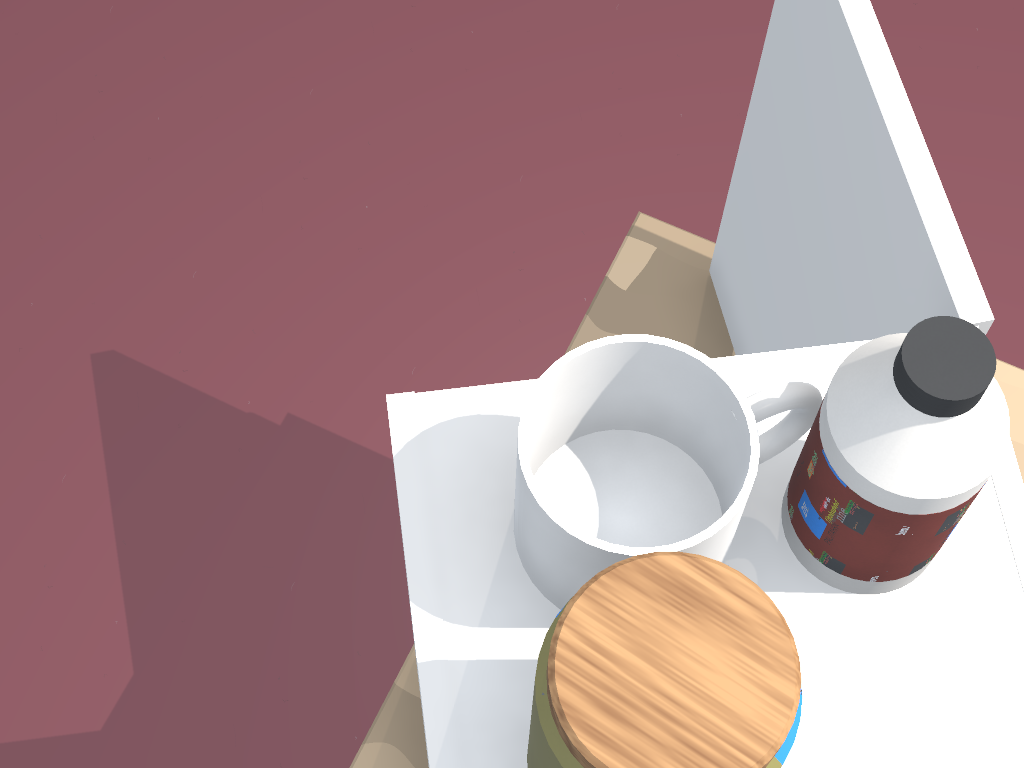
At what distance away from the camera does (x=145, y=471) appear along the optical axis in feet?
5.892

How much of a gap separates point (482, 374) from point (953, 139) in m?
0.619

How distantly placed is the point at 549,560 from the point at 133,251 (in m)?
1.373

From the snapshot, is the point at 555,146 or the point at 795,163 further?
the point at 555,146

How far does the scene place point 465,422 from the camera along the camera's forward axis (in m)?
0.691

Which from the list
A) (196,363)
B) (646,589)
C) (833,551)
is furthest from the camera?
(196,363)

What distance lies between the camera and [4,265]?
1899mm

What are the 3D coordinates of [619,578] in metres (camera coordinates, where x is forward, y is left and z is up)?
(0.530, -0.033, -0.060)

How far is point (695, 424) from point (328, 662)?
1115 mm

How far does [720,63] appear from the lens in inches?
79.99

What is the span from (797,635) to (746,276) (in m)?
0.419

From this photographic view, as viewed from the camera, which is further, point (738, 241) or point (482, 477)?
point (738, 241)

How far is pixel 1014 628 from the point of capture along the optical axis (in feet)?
2.157

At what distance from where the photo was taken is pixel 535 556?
2.083 ft

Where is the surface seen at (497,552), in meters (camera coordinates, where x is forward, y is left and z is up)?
(0.667, 0.006, -0.065)

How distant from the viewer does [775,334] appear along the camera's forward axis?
3.287 feet

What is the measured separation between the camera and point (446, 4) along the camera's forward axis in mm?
2062
